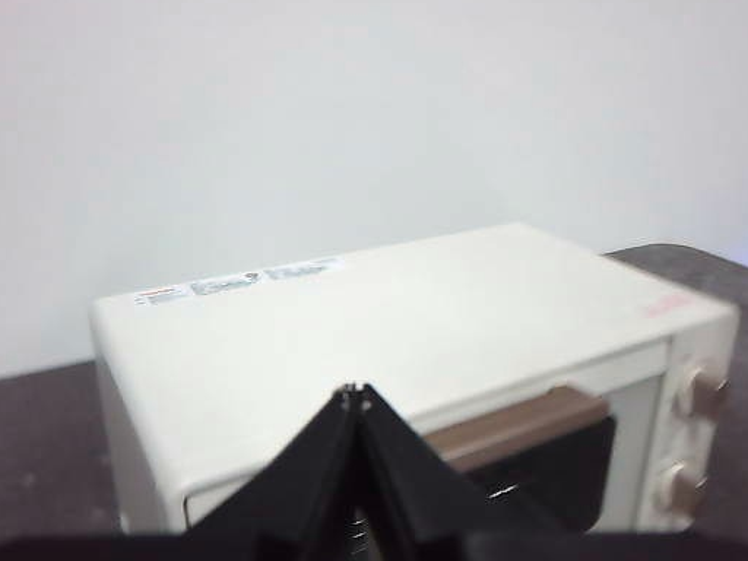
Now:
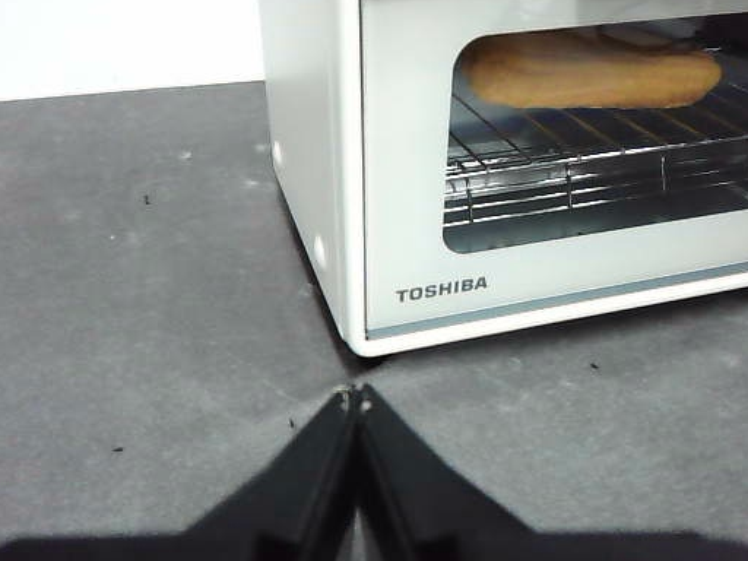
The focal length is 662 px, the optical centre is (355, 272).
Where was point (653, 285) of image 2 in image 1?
out of view
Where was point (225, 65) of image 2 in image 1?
[65, 351]
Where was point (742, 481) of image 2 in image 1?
out of view
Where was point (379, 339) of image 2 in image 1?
out of view
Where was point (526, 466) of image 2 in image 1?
out of view
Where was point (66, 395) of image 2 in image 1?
out of view
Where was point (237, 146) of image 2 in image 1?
[80, 461]
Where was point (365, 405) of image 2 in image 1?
on the gripper
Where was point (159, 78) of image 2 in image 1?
out of view
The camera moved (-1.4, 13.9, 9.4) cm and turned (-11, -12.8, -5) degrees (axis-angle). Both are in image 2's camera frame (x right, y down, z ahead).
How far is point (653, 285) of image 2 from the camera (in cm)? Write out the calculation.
In image 1: out of view, so can't triangulate
Estimated depth ≈ 31.0 cm
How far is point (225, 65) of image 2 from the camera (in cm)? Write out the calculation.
In image 1: (65, 351)
Lens distortion: small
Without the rotation = (65, 351) rotated by (11, 12.8, 5) degrees = (229, 204)
Disparity in y = 204 - 65 = 139 px
Pixels from centre = 204 - 272 = -68 px
Depth = (focal length · move down - pixels from centre · move ahead) / disparity = (662 · 13.9 - (-68) · 9.4) / 139 = (9201.8 - (-639.2)) / 139 = 9841 / 139 = 70.8 cm
